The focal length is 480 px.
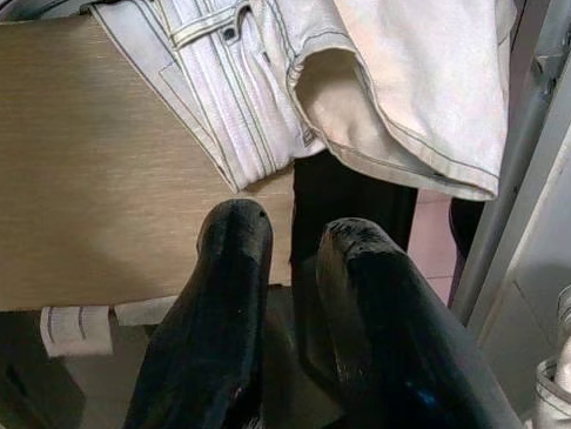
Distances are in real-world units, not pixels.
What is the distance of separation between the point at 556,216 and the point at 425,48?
17.0 cm

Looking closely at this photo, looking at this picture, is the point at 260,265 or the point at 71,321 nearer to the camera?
the point at 260,265

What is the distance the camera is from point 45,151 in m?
0.374

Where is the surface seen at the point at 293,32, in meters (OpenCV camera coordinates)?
(0.004, -0.107, 0.274)

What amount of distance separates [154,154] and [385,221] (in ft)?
0.754

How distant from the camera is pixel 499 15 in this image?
1.065ft

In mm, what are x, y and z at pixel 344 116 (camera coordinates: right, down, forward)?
(40, -67, 326)

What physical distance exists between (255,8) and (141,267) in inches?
10.93

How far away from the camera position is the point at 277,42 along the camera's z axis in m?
0.300

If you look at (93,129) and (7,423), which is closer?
(93,129)

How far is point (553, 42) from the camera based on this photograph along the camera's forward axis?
0.328m

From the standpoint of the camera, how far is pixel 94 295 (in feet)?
1.594

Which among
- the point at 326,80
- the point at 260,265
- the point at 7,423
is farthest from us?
the point at 7,423

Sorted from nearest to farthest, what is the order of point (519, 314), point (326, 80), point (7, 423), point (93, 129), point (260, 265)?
point (260, 265), point (326, 80), point (93, 129), point (519, 314), point (7, 423)

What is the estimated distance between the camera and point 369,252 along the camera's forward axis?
0.079m

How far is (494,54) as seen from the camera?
1.044ft

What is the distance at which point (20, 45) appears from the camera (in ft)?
1.061

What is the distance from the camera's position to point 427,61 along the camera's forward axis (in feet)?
1.010

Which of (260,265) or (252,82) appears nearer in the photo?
(260,265)

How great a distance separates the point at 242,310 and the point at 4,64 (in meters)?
0.355

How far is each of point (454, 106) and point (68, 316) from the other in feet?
1.398

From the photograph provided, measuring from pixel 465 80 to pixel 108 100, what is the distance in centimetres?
25.8

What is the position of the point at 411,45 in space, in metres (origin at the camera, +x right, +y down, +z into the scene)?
(0.081, -0.110, 0.305)
